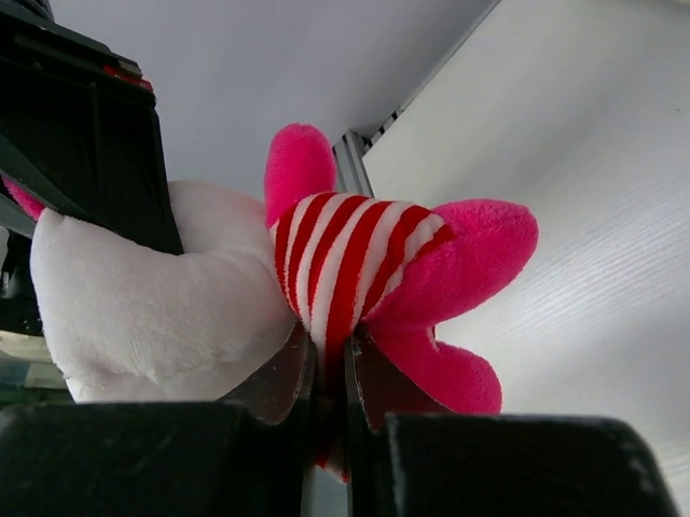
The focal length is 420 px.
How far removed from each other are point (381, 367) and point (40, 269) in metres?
0.111

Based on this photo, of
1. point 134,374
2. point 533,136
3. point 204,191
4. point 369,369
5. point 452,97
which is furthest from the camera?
point 452,97

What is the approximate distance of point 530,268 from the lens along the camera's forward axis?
384mm

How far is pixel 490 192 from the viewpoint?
44.2 cm

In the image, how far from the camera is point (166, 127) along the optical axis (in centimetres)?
63.7

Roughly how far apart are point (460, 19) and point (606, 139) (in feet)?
1.074

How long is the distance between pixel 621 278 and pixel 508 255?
0.252 metres

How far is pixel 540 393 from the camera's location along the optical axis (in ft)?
1.147

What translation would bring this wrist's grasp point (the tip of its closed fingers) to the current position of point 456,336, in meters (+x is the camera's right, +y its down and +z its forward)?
(0.118, 0.056, 0.283)

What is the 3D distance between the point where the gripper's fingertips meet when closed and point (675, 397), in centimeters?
26.9

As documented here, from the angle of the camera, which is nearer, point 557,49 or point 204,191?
point 204,191

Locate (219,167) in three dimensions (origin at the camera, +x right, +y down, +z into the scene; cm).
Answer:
(-21.2, -16.0, 71.2)

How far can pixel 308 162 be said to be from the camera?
0.503ft

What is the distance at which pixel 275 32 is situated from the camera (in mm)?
557

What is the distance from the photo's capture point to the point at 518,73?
448 mm

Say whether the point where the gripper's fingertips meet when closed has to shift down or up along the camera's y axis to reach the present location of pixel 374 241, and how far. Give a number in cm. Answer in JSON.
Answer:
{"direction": "up", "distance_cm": 2.6}

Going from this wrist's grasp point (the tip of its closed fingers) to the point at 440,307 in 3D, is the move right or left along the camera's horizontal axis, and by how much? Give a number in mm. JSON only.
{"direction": "right", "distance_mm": 32}

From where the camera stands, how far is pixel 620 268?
0.324 meters

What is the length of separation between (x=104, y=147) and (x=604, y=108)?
0.390 m

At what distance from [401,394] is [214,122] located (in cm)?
64.9

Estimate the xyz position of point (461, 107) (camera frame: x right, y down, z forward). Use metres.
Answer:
(0.140, -0.186, 0.504)

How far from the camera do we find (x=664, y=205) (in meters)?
0.311

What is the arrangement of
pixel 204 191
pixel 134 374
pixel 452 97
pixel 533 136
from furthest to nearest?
pixel 452 97 → pixel 533 136 → pixel 204 191 → pixel 134 374

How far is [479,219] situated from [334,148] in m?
0.618

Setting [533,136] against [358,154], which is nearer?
[533,136]

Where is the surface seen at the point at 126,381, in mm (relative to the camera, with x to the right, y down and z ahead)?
(-66, 36, 127)

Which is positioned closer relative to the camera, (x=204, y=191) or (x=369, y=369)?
(x=369, y=369)
